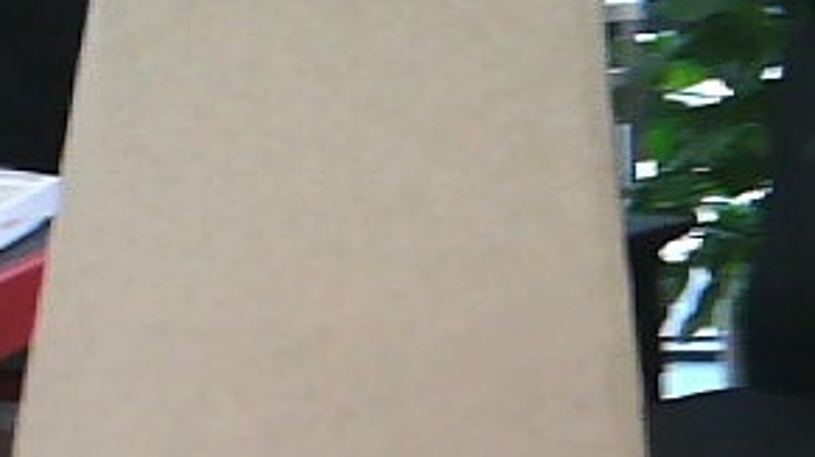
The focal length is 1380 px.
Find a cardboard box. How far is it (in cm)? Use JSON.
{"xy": [331, 405], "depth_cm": 9.5}
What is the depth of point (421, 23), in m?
0.103
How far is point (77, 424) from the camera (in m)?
0.095
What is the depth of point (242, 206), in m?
0.100
